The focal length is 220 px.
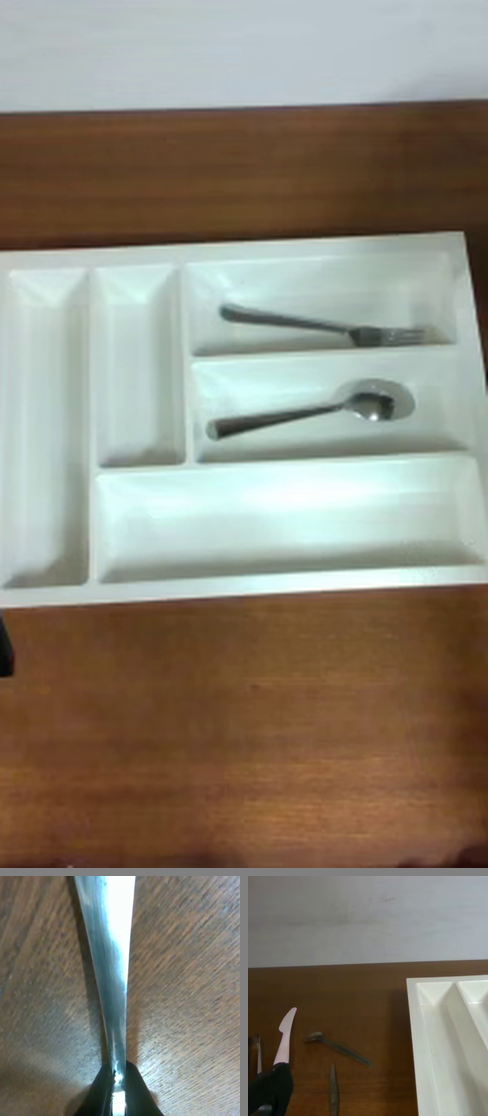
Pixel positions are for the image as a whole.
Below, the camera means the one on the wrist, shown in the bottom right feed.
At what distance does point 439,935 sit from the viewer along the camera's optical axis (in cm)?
54.6

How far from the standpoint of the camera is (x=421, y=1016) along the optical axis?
303 millimetres

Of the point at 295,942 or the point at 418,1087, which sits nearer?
the point at 418,1087

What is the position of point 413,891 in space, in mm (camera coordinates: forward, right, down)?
(503, 109, -249)

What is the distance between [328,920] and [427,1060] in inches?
17.97

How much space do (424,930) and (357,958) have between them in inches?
7.68

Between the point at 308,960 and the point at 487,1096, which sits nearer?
the point at 487,1096

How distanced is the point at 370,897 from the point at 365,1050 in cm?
37.2

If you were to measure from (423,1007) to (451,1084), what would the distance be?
0.172m

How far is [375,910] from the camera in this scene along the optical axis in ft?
1.767

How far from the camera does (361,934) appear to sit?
1.884ft

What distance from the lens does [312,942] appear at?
1.981 feet

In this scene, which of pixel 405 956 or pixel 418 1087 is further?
pixel 405 956

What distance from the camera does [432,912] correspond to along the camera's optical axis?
52.0 centimetres

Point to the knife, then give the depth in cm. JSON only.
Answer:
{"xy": [284, 1036], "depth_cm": 38.8}

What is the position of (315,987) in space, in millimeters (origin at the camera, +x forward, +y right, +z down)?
(534, -122, -21)

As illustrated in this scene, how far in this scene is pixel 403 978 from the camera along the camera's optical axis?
519 millimetres

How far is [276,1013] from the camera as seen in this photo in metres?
0.458
